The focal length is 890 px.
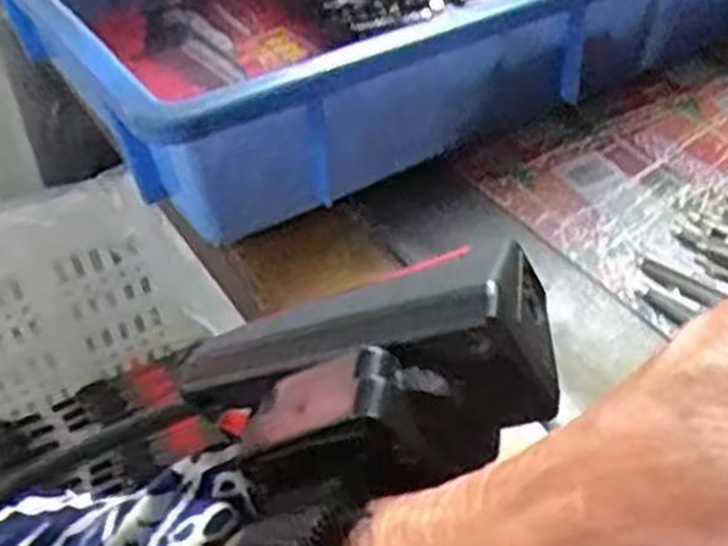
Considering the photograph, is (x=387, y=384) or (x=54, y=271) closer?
(x=387, y=384)

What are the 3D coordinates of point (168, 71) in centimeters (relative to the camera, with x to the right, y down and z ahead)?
(-11.9, -12.6, 58.1)

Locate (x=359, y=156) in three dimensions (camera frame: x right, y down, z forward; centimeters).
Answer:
(-0.1, -5.4, 42.0)

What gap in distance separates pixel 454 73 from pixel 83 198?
355 millimetres

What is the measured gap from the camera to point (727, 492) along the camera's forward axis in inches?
4.07

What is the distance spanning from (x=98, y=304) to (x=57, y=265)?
5.3cm

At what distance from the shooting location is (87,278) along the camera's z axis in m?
0.70

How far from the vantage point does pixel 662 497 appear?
0.11 metres

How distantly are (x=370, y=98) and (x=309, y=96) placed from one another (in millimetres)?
33

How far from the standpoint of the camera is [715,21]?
0.49m

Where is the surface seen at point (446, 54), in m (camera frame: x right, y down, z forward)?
(0.037, -0.097, 0.393)

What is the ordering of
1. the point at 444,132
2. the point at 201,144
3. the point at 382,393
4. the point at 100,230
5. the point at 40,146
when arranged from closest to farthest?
the point at 382,393
the point at 201,144
the point at 444,132
the point at 100,230
the point at 40,146

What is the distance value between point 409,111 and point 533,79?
0.07 metres

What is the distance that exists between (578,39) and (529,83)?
0.110 feet

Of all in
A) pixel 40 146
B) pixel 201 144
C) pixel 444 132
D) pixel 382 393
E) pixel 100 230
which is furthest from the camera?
pixel 40 146

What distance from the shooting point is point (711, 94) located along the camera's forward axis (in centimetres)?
47.9

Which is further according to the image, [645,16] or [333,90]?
[645,16]

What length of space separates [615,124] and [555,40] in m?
0.06

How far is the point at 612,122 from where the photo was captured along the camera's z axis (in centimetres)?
46.3

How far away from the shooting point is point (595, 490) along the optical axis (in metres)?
0.11

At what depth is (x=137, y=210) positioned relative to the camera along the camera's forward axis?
2.182ft

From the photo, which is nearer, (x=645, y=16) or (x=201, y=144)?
(x=201, y=144)

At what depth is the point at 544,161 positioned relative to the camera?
0.44 m
